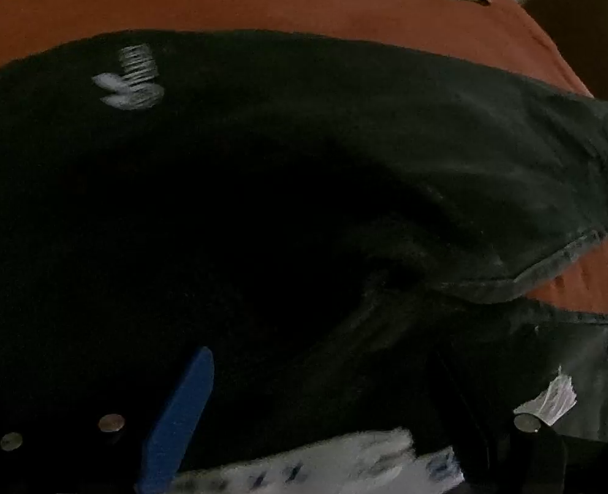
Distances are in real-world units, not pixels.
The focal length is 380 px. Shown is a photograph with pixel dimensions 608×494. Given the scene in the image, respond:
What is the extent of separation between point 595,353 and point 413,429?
0.219 m

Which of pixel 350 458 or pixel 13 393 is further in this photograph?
pixel 350 458

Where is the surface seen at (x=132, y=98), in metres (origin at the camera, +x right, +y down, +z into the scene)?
(-0.107, -0.092, 0.206)

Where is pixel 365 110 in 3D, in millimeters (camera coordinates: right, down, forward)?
(46, -102, 269)

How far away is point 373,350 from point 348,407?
0.036m

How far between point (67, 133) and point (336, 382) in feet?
0.690

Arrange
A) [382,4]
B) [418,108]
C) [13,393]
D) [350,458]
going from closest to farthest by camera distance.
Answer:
[13,393], [350,458], [418,108], [382,4]

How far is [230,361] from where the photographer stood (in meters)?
0.178

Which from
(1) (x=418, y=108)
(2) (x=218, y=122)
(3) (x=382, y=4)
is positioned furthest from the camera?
(3) (x=382, y=4)

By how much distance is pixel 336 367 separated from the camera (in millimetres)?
195

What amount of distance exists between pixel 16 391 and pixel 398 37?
1.573 ft

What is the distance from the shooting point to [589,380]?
0.249 m

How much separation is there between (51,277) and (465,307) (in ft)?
0.811

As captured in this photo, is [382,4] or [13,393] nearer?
[13,393]

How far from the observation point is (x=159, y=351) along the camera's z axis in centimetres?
16.6

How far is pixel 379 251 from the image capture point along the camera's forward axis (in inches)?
8.28

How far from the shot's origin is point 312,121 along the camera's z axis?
238 mm

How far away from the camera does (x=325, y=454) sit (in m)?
0.171

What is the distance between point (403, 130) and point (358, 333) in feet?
0.533

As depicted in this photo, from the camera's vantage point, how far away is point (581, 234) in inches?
12.31

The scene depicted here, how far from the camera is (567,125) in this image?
1.315 ft

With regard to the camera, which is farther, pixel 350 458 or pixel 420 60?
pixel 420 60

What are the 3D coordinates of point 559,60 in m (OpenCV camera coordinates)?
(0.497, -0.368, 0.550)
